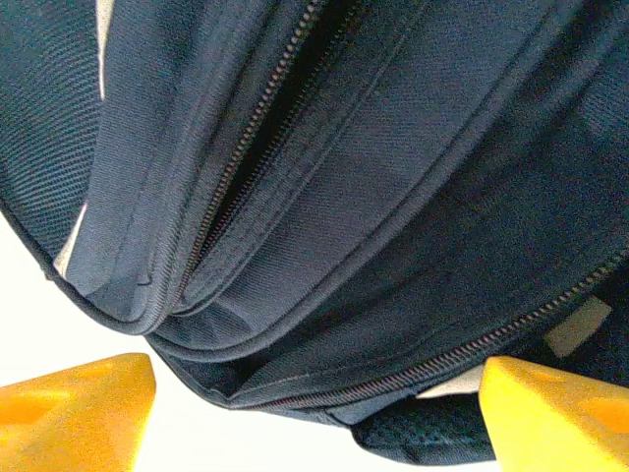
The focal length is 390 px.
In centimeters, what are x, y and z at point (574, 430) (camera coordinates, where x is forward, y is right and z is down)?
(6.2, 4.3, 3.2)

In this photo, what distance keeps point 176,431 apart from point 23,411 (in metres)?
0.228

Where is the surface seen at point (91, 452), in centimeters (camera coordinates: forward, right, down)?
(7.0, -4.0, 4.0)

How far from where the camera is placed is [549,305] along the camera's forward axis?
0.311ft

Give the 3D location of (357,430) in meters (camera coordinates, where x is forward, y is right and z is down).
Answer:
(0.136, 0.016, 0.069)

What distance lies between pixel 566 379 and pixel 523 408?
1.1 centimetres

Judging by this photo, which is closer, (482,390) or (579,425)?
(579,425)

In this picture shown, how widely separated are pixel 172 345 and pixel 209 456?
5.75 inches

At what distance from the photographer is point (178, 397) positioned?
26.6 centimetres

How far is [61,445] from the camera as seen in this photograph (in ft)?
0.203

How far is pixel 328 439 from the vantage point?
199mm

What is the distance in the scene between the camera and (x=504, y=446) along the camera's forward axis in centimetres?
8.4

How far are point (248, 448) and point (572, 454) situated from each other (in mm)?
211

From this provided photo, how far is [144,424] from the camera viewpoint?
91 mm

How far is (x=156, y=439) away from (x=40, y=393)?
0.830ft

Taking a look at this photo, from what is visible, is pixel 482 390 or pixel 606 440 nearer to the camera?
pixel 606 440

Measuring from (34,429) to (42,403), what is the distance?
0.015 m

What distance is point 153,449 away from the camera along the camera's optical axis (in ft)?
0.938

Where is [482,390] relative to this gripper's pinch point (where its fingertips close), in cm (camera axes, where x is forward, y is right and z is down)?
(0.1, 4.0, 0.4)

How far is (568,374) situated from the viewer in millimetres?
80

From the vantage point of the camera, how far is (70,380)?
2.99 inches

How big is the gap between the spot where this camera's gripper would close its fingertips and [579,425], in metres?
0.053
